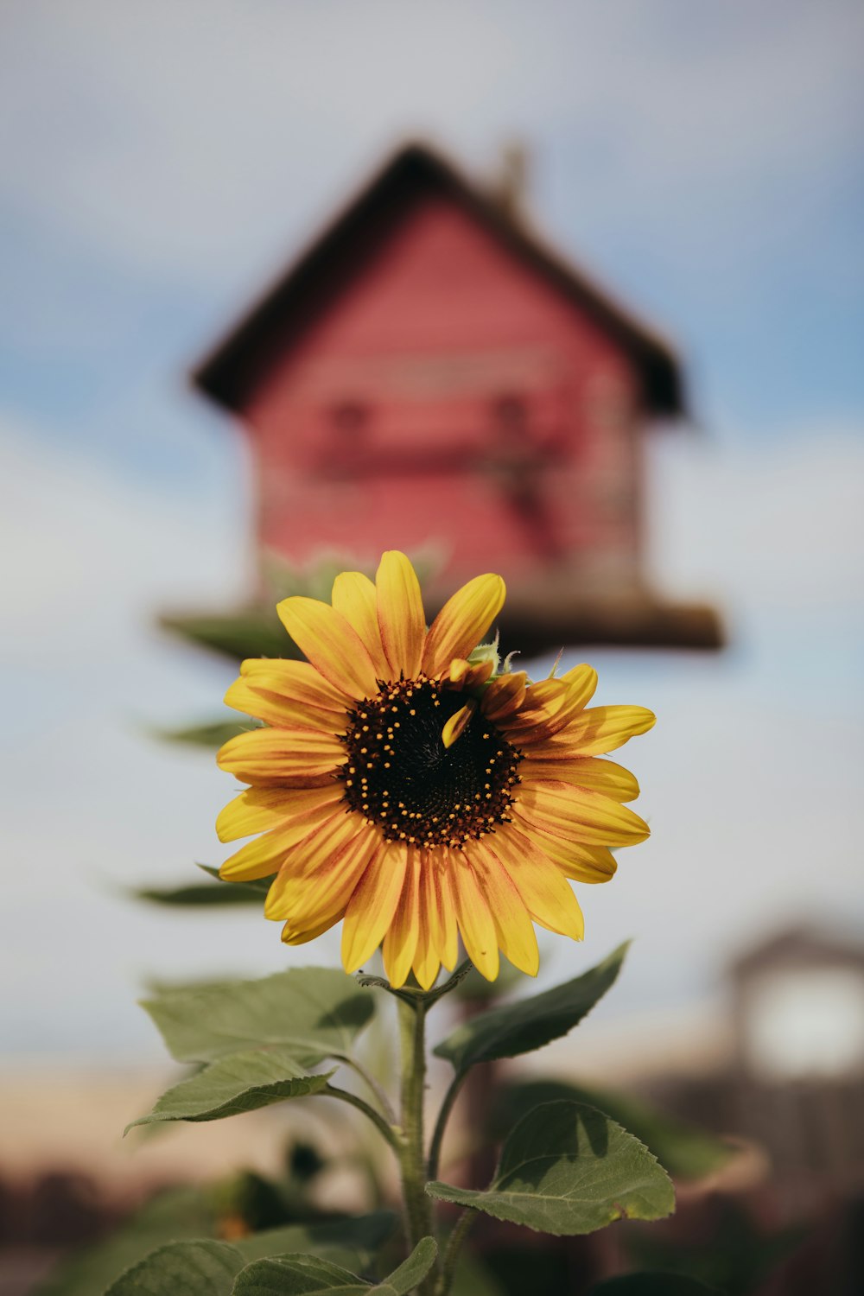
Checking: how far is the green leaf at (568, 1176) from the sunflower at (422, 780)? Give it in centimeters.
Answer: About 13.9 centimetres.
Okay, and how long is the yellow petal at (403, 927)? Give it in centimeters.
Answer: About 4.5 centimetres.
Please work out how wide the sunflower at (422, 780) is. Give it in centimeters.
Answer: About 13.8 centimetres.
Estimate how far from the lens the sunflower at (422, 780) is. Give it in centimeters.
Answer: About 63.9 centimetres.
